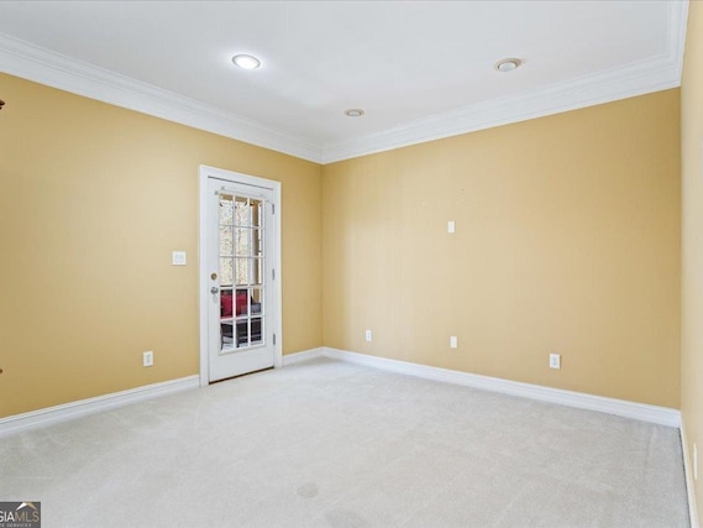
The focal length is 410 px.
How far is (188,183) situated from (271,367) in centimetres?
217

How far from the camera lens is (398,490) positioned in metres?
2.12

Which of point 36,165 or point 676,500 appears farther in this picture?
point 36,165

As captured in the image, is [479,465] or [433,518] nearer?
[433,518]

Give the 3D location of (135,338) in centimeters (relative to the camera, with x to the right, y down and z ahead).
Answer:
(-185, 63, 354)

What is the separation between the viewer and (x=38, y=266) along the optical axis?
2.97 meters

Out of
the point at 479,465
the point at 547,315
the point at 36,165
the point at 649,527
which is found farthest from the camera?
the point at 547,315

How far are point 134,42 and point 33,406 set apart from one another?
2.64 m

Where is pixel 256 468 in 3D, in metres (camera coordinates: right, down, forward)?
(-0.54, 1.16, 2.35)

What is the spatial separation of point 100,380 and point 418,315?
9.66 feet

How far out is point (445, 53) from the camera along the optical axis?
9.58 feet

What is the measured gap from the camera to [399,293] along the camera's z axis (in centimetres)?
454

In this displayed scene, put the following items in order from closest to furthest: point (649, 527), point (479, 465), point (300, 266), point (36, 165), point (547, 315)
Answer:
point (649, 527)
point (479, 465)
point (36, 165)
point (547, 315)
point (300, 266)

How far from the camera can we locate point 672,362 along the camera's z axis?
2935mm

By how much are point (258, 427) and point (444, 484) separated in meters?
1.39

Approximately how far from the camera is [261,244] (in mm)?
4620

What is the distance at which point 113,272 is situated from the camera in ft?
11.1

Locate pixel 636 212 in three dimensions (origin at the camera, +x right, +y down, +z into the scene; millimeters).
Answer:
(2159, -392, 3074)

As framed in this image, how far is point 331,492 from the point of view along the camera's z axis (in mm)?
2097

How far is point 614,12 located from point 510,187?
4.96 feet

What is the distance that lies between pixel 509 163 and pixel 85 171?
11.6ft

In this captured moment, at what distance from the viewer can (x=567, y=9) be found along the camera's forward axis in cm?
241

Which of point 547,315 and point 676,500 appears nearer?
point 676,500
